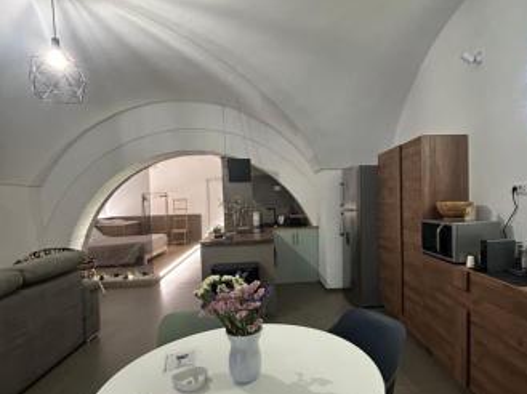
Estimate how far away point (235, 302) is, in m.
1.291
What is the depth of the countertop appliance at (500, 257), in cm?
243.0
